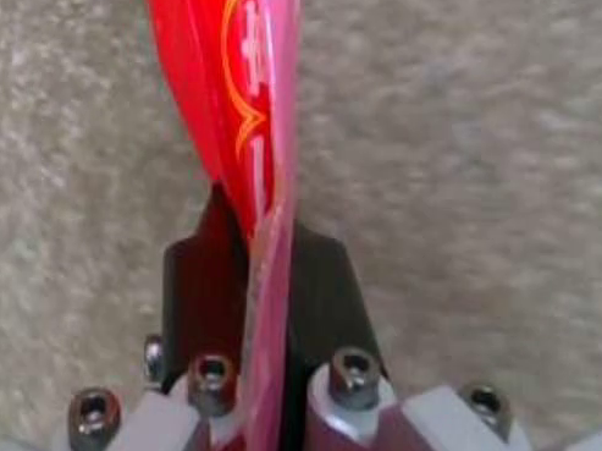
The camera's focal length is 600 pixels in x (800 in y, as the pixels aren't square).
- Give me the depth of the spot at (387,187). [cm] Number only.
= 13.4
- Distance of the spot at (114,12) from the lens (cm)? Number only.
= 14.6
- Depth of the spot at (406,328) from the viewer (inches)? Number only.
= 5.3
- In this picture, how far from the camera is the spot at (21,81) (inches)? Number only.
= 6.0
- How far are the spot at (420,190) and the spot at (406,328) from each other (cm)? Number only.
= 2.2
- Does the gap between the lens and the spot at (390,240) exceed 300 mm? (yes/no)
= no
